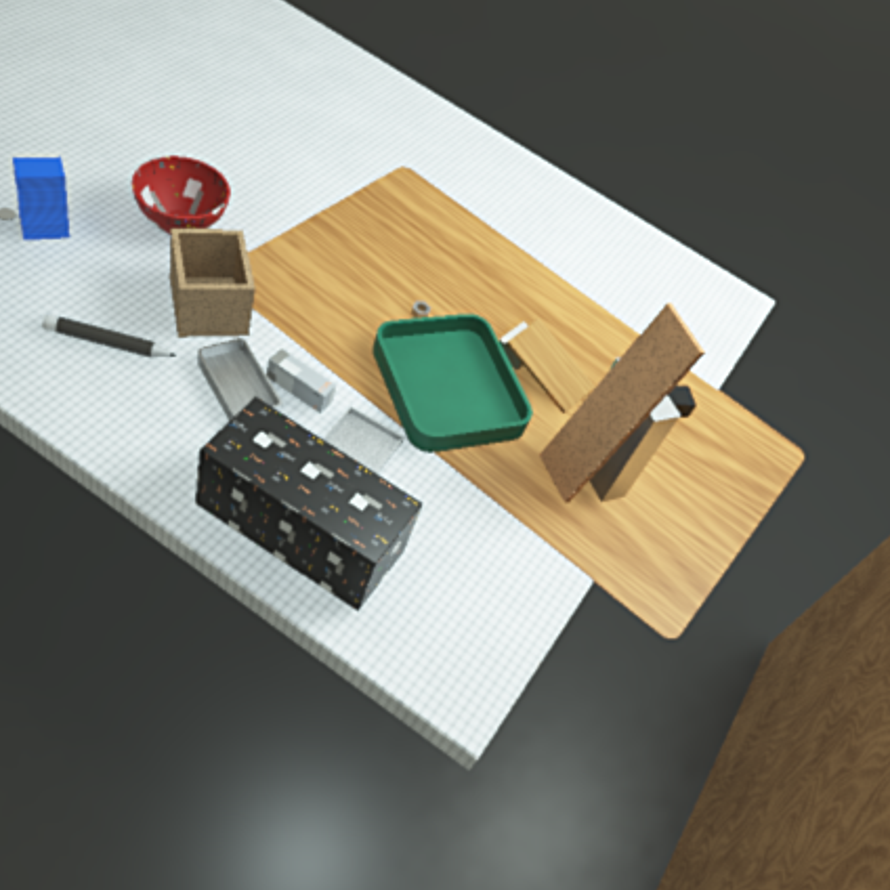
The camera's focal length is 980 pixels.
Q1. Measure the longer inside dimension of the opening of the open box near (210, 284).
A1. 7.4 centimeters

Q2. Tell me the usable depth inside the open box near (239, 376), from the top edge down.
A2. 1.4 centimeters

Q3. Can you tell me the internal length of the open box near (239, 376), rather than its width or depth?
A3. 9.0 centimeters

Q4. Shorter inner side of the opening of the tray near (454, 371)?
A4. 12.7 centimeters

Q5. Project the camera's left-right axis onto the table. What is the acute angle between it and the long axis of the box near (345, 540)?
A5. 30 degrees

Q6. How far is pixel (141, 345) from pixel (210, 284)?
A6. 9.2 centimeters

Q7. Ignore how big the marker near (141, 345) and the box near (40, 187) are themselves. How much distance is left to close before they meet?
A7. 11.8 centimeters

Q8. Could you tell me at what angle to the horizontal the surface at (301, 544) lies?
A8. 90 degrees

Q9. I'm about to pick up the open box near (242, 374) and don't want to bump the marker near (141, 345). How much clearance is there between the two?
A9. 2.0 centimeters

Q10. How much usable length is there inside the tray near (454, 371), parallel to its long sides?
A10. 15.1 centimeters

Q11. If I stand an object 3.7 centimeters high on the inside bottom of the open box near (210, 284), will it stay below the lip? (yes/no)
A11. yes

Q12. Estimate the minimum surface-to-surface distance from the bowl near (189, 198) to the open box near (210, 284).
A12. 3.3 centimeters

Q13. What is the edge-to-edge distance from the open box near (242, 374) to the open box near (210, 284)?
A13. 1.7 centimeters

